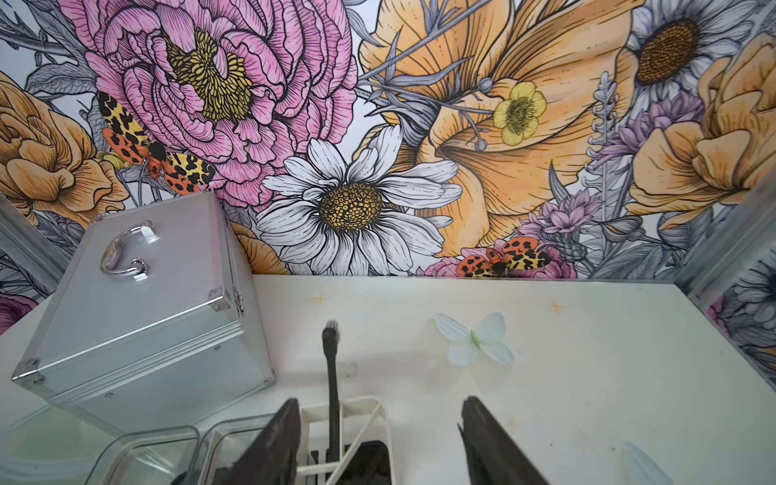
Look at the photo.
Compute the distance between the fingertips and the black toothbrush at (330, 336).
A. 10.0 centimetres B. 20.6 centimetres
A. 10.0 centimetres
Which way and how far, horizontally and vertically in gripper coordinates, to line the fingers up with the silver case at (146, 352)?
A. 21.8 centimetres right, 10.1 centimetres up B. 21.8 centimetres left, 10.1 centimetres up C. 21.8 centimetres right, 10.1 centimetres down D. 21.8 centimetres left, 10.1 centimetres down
D. 21.8 centimetres left, 10.1 centimetres down
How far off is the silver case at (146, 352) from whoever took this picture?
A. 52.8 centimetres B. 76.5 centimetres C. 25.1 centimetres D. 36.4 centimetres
C. 25.1 centimetres
